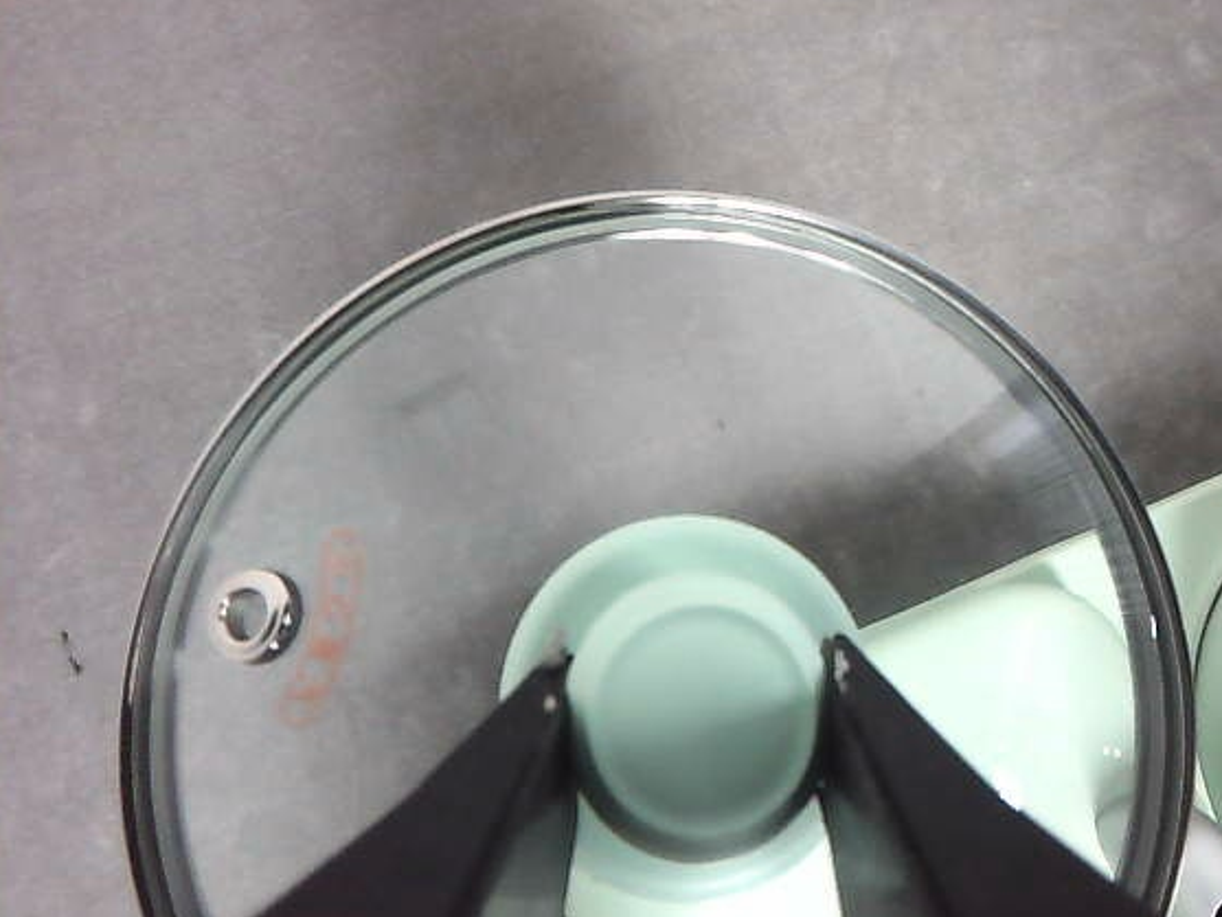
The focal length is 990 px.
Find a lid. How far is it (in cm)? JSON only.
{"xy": [729, 369], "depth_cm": 37.0}
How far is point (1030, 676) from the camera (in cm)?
26.4
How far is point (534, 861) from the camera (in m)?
0.10
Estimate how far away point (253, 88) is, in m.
0.38
